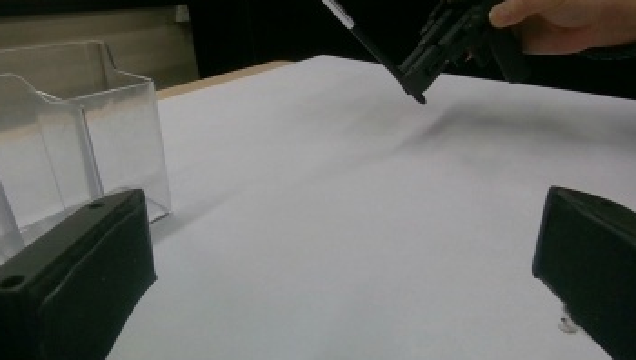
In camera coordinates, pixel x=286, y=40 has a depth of 147.6 cm.
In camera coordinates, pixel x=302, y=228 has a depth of 24.8 cm.
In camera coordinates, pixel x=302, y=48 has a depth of 144.7 cm.
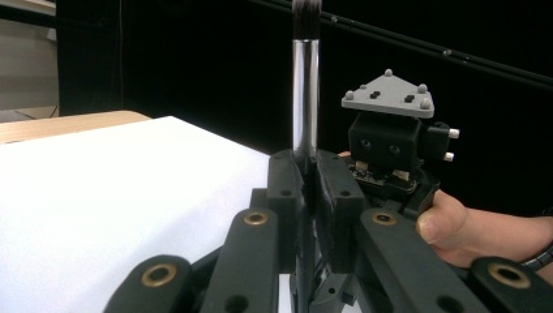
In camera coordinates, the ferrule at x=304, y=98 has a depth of 8.9 cm.
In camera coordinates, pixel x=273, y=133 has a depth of 112.7 cm.
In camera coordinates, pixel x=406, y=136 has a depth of 17.3 cm.
